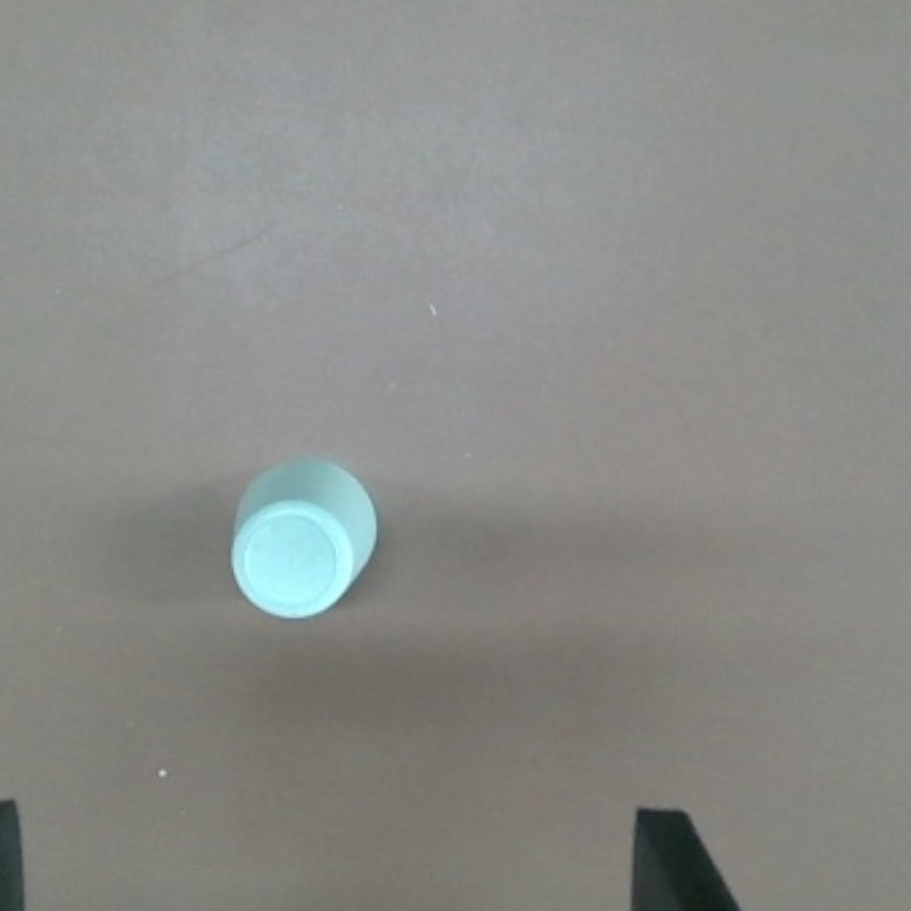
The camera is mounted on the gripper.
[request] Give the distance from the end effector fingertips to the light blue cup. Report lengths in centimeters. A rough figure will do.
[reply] It measures 32 cm.
